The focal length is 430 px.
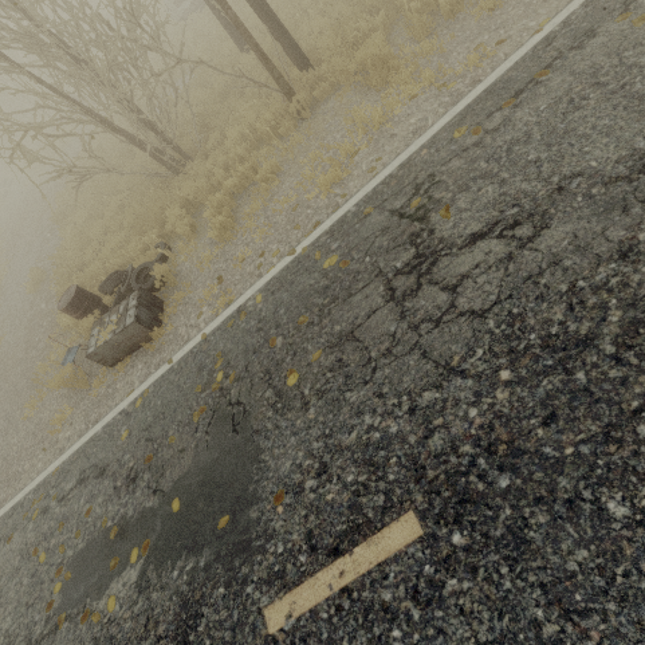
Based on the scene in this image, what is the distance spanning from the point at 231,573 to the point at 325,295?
2860 mm

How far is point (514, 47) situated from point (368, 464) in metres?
5.31

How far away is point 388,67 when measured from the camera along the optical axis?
21.7ft

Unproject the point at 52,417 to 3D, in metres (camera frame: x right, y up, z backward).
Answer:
(-4.77, -1.66, -7.53)

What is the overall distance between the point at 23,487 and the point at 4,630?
2379mm

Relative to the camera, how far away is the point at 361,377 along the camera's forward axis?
4.09m

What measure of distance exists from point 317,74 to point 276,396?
6.32m

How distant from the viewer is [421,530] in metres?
3.19

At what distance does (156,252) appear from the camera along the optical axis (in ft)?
27.5

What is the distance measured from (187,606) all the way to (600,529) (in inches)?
137

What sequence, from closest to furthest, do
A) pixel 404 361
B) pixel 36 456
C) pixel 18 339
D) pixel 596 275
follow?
pixel 596 275 < pixel 404 361 < pixel 36 456 < pixel 18 339

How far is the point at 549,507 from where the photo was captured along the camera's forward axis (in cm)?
283

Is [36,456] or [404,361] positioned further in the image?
[36,456]

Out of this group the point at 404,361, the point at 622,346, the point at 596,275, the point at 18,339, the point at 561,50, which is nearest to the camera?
the point at 622,346

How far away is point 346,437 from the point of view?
153 inches

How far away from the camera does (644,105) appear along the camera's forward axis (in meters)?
3.70

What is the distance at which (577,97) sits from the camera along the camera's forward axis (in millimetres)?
4165

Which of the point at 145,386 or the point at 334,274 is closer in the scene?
the point at 334,274

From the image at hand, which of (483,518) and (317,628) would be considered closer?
(483,518)

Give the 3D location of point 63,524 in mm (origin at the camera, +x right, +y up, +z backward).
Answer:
(-3447, -2673, -5756)

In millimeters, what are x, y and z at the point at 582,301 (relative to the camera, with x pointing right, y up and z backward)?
(1930, 170, -3257)

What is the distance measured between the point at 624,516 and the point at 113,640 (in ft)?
15.3

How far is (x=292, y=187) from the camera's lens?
6858 mm
